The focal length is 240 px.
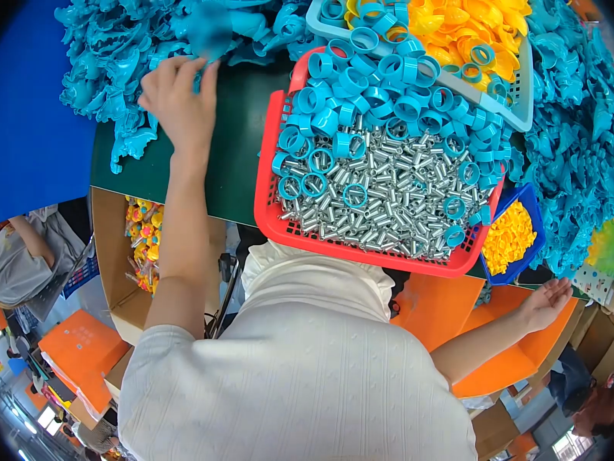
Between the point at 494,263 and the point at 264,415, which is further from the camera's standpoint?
the point at 494,263

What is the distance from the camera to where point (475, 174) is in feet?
0.705

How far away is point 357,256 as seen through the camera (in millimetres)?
269

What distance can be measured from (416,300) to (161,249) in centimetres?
61.7

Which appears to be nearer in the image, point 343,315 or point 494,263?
point 343,315

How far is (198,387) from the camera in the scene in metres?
0.134

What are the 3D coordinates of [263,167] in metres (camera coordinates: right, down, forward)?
(-0.045, -0.065, 0.236)

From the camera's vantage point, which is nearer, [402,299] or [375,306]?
[375,306]

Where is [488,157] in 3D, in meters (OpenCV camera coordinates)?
(0.202, -0.082, 0.197)

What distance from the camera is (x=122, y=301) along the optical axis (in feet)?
2.507

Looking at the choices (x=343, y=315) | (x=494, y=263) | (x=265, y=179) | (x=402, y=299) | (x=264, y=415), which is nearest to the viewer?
(x=264, y=415)

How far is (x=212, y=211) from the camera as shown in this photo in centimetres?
32.5

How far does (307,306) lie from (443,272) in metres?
0.177

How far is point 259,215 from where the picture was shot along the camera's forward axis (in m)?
0.258

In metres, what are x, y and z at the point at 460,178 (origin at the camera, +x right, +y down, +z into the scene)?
(0.176, -0.060, 0.226)

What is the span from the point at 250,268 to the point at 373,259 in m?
0.248

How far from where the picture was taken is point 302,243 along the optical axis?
26.5 cm

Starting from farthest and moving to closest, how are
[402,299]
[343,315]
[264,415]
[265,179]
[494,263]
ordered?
[402,299]
[494,263]
[265,179]
[343,315]
[264,415]

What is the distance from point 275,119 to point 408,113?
132 mm

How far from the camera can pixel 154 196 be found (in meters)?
0.319

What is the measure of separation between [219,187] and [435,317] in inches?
20.90

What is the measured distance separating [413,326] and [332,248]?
1.567ft

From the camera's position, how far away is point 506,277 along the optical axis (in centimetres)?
27.9
